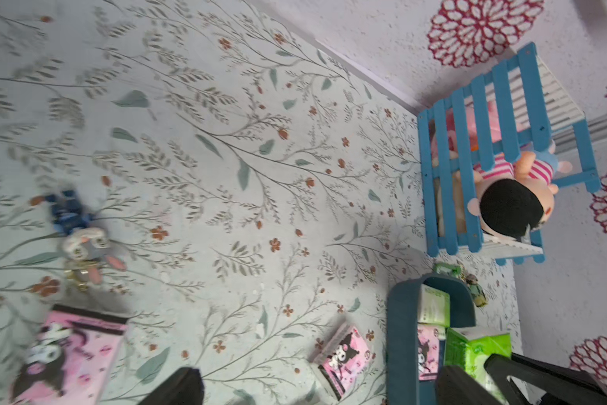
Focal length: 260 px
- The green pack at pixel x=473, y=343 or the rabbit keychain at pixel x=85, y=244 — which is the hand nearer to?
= green pack
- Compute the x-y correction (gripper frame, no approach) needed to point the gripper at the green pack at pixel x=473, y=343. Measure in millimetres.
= right: 130 / down: 99
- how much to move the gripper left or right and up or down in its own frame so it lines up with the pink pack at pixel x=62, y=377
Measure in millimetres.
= left: 202 / down: 95
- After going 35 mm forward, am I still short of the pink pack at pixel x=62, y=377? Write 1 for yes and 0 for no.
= 1
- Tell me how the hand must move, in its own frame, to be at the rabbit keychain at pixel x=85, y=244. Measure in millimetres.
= left: 208 / down: 23 / forward: 135
